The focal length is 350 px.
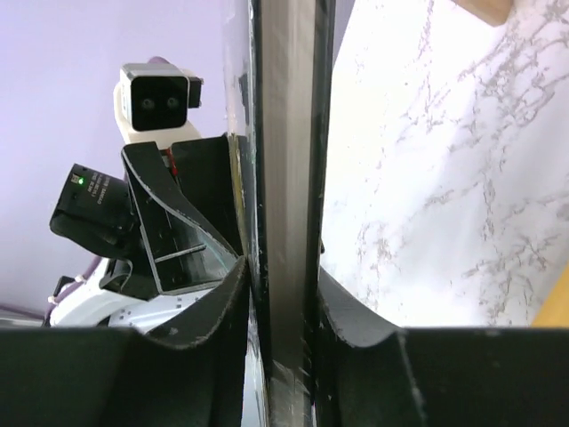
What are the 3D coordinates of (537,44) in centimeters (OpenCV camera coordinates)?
(22.3, -14.9, 30.1)

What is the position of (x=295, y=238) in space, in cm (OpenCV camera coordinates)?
(0.3, 0.6, 9.0)

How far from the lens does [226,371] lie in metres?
0.07

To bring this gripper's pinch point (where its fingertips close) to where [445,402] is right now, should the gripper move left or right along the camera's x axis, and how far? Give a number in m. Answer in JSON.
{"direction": "right", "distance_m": 0.016}

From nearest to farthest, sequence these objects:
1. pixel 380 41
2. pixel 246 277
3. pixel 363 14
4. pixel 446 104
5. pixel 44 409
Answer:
pixel 44 409 → pixel 246 277 → pixel 446 104 → pixel 380 41 → pixel 363 14

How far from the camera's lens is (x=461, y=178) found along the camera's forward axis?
13.50 inches

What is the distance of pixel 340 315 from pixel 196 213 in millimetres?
134

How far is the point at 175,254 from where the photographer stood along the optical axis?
0.21 meters

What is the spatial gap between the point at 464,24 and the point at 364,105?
18.1 cm

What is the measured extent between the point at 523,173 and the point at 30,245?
79.2 centimetres

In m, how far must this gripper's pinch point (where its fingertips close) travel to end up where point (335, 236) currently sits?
0.40

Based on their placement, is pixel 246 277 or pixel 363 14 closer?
pixel 246 277

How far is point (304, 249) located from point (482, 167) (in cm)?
30.0

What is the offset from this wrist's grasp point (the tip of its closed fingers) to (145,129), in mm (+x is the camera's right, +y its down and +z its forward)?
(-98, -83, 103)

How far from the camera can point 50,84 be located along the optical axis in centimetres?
61.3

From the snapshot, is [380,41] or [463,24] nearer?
[463,24]

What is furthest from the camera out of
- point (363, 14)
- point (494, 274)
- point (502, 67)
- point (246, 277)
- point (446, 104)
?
point (363, 14)

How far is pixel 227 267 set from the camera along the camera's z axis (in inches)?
7.22

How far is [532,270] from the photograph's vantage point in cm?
26.2

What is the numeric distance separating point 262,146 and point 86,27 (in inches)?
27.86

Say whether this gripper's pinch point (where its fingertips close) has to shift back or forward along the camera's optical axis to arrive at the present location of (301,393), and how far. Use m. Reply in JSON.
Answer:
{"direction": "back", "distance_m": 0.042}

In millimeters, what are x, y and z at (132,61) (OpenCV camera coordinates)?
(-282, -286, 647)

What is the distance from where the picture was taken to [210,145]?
0.26 metres

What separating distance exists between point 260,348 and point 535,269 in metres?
0.25

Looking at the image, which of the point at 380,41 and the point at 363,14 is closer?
the point at 380,41

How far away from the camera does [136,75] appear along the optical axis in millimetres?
229

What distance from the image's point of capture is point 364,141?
524 millimetres
